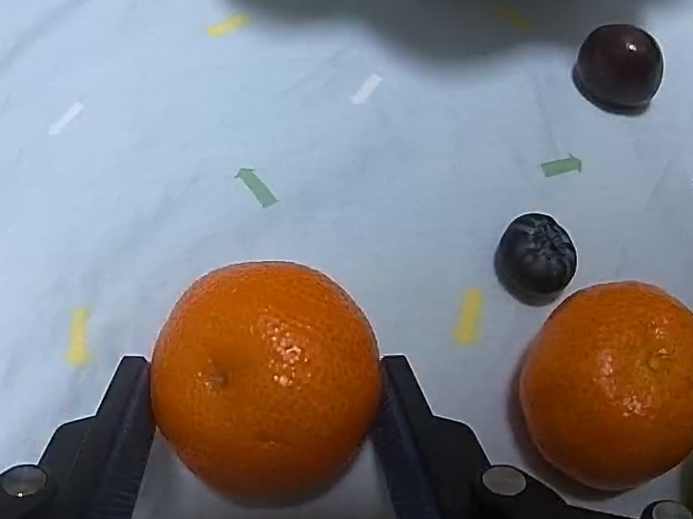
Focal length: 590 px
Q: For the cloth near x=96, y=97 to end up horizontally centred in the image, which way sideways does it need to move?
A: Right
Q: Toward the cloth near x=96, y=97 in the image: is the orange fruit near x=266, y=359 moved up or down?
A: Up
Q: In the frame, is the cloth near x=96, y=97 to the right or to the left of the orange fruit near x=266, y=359?
A: Left
Q: Quick one: the orange fruit near x=266, y=359 wider than 0.032 m? Yes or no?
A: Yes
Q: To end up at the cloth near x=96, y=97, does the orange fruit near x=266, y=359 have to move farther from the camera or closer to it?
A: Farther
